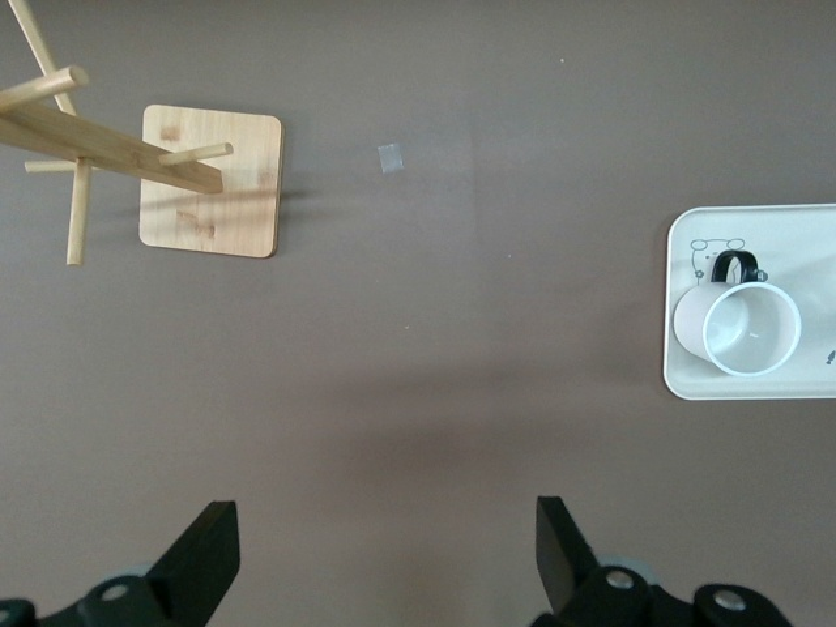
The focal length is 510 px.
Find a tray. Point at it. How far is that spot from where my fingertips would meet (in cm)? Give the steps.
Where the fingertips would meet: at (390, 510), depth ~ 16.4 cm
Tray: at (790, 238), depth ~ 56.0 cm
Ahead = object depth - fingertip depth = 56.0 - 16.4 = 39.6 cm
Right of the fingertips ~ 42.2 cm
Down from the fingertips ~ -15.2 cm
Straight-line distance = sqrt(ahead**2 + right**2 + down**2) = sqrt(39.6**2 + 42.2**2 + (-15.2)**2) = 59.8 cm
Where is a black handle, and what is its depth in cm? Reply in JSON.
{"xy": [750, 273], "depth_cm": 54.9}
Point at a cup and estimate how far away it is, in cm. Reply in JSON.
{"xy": [741, 325], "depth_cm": 57.5}
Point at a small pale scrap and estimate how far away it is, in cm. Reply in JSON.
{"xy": [389, 153], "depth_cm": 57.3}
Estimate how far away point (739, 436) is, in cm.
59.1
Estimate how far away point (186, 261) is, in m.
0.601
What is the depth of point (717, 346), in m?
0.578
